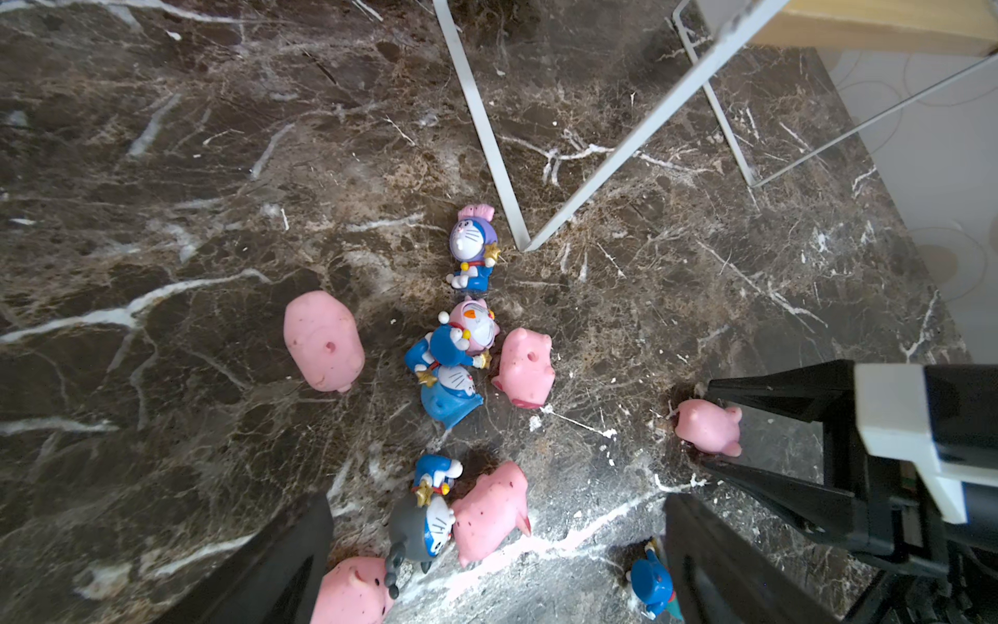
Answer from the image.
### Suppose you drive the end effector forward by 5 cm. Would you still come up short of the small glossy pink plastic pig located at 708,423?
yep

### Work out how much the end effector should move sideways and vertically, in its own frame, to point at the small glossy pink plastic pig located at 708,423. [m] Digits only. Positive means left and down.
-0.147, 0.084

